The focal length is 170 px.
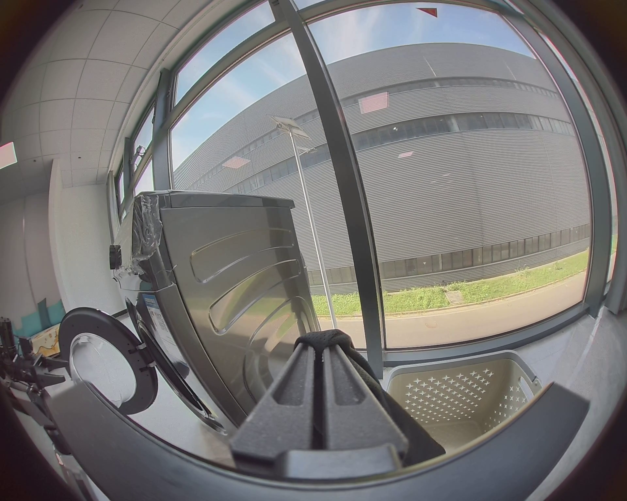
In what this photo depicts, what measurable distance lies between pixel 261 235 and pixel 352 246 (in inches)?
13.42

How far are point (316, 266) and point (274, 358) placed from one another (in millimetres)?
514

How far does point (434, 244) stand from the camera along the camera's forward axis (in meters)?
0.583

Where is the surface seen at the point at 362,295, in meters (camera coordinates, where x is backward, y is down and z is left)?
(-0.620, 0.172, -0.185)

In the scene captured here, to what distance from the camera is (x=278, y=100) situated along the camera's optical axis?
2.329ft

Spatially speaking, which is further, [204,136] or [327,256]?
[204,136]

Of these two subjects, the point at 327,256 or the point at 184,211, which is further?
the point at 327,256

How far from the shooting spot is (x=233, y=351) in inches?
9.47

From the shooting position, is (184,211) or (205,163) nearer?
(184,211)

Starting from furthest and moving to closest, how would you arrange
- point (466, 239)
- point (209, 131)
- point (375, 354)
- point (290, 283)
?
point (209, 131), point (375, 354), point (466, 239), point (290, 283)

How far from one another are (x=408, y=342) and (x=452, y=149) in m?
0.883

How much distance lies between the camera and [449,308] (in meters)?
0.605

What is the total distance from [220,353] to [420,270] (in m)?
0.717

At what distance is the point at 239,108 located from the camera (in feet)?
2.667

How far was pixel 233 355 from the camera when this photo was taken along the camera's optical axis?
0.776ft

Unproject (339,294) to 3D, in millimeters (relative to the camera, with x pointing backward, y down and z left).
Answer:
(-773, 205, -116)

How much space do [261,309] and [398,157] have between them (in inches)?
27.14

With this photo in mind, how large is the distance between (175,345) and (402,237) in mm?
729

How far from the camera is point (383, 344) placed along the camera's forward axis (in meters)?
0.705

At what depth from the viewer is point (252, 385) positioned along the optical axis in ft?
0.828

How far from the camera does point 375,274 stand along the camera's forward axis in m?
0.622

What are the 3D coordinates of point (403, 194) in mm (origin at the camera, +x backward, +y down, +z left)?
(-587, -215, -341)

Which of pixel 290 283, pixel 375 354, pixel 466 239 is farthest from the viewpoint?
pixel 375 354
